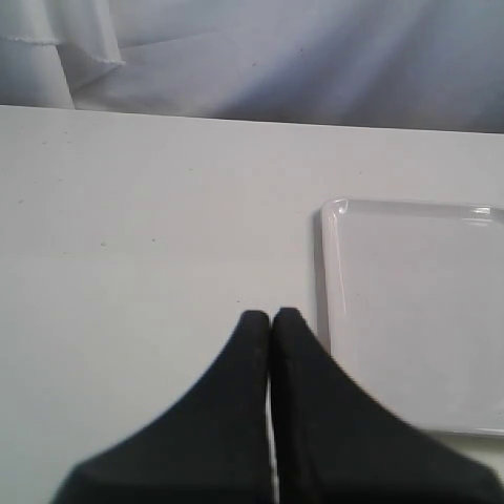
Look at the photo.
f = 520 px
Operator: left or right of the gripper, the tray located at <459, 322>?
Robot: Pretty sure it's right.
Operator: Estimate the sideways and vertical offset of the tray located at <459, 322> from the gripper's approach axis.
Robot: The gripper should go 14.0 cm to the right and 12.7 cm down.
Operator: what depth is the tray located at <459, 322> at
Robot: It's roughly 38.3 cm from the lens.
